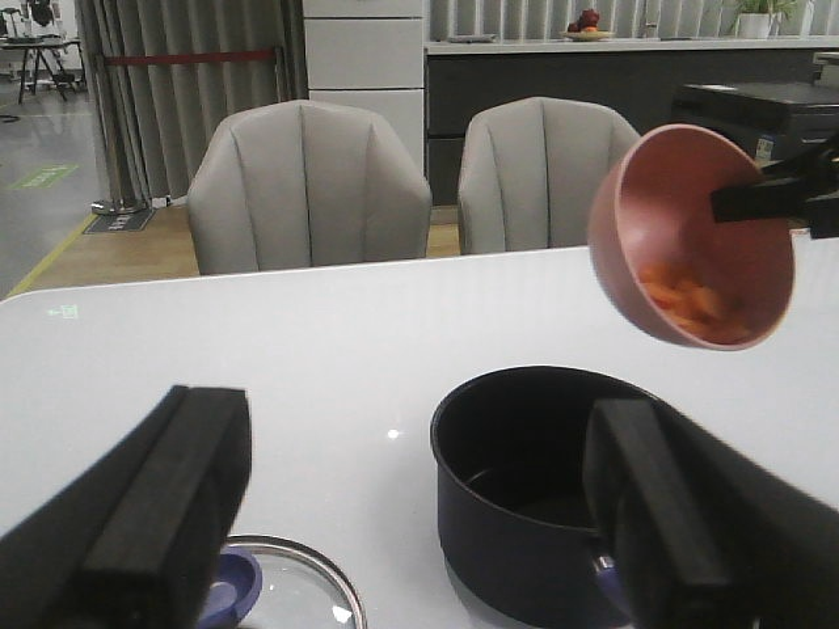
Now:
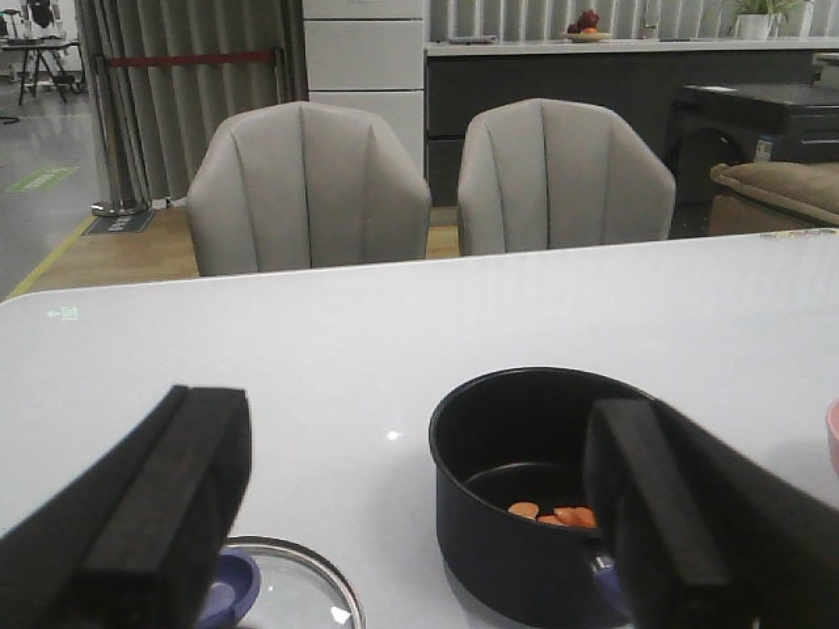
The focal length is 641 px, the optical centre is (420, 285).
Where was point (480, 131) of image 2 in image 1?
[480, 130]
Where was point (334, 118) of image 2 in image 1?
[335, 117]
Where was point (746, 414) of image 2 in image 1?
[748, 413]
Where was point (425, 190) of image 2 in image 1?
[425, 189]
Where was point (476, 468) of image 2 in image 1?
[478, 467]
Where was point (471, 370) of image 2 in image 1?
[472, 369]
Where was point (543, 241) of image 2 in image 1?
[544, 240]
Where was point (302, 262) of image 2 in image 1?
[302, 261]
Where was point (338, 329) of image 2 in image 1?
[339, 328]
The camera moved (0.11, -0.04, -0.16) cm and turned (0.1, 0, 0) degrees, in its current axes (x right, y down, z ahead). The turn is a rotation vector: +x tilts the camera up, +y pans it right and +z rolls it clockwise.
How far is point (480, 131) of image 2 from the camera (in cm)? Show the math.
Match in image 1: (480, 130)
Lens distortion: small
Without the rotation = (480, 130) rotated by (-0.1, 0, 0) degrees = (480, 131)
Disparity in x = 480 - 480 = 0 px, too small to triangulate
Estimated depth ~ 136.8 cm
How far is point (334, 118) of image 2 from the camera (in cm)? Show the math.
Match in image 1: (335, 117)
Lens distortion: small
Without the rotation = (335, 117) rotated by (-0.1, 0, 0) degrees = (335, 118)
Disparity in x = 335 - 334 = 1 px, too small to triangulate
Estimated depth ~ 136.7 cm
